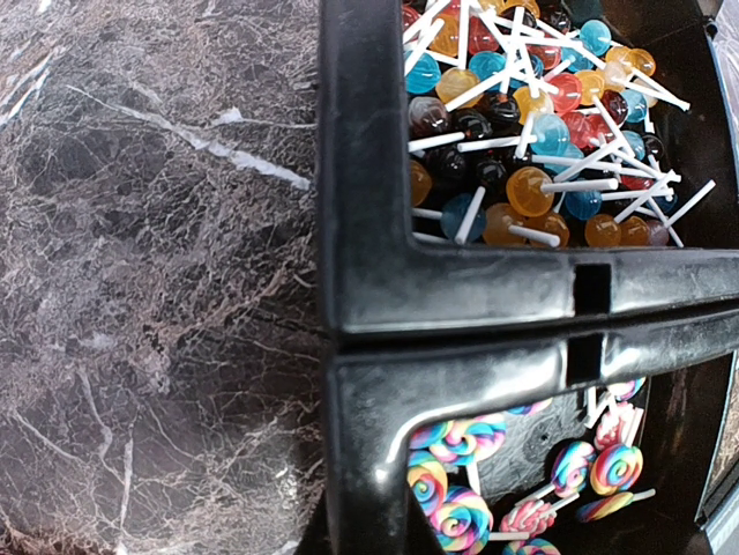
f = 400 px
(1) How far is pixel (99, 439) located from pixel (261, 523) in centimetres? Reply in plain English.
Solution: In the real scene, pixel (99, 439) and pixel (261, 523) are separated by 7.5 centimetres, point to point.
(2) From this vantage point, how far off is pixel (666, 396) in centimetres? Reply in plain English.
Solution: The range from the camera to pixel (666, 396) is 13.3 centimetres.
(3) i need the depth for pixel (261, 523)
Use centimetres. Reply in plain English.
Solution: In camera coordinates, pixel (261, 523) has a depth of 14.0 centimetres.
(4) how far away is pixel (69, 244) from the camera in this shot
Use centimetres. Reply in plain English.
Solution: Looking through the camera, pixel (69, 244) is about 12.5 centimetres away.
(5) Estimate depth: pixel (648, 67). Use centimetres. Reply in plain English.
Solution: Pixel (648, 67) has a depth from the camera of 12.5 centimetres.
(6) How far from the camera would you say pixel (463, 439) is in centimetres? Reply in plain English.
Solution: The distance between the lens and pixel (463, 439) is 11.9 centimetres.
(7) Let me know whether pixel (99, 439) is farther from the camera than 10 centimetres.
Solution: Yes.
